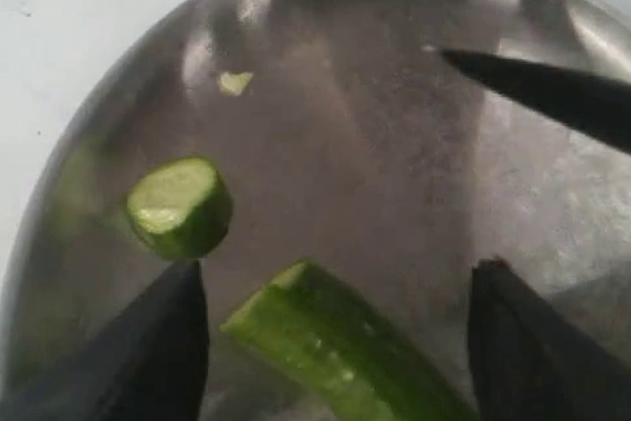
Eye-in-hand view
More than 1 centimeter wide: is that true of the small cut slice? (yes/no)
Yes

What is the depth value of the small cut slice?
Estimated at 17.2 centimeters.

